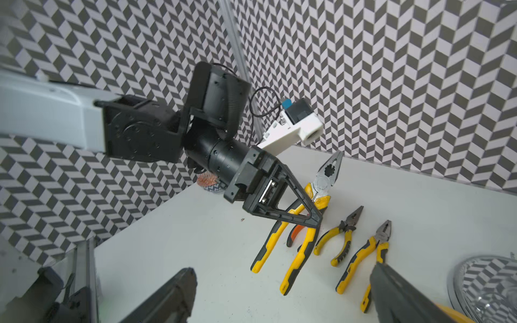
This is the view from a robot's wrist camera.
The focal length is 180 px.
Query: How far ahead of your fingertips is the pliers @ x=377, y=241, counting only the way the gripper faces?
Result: Approximately 18.7 centimeters.
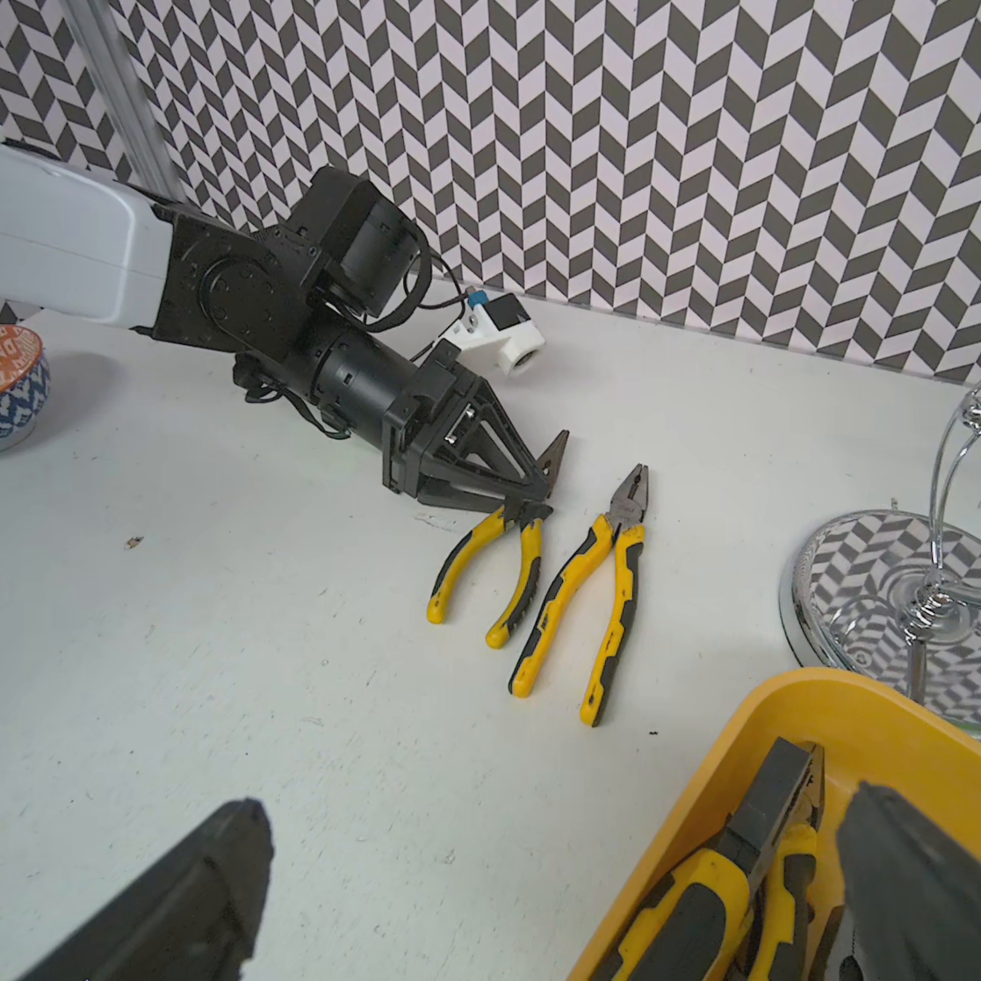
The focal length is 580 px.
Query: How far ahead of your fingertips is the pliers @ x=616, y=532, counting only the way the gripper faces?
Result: Approximately 26.4 centimeters.
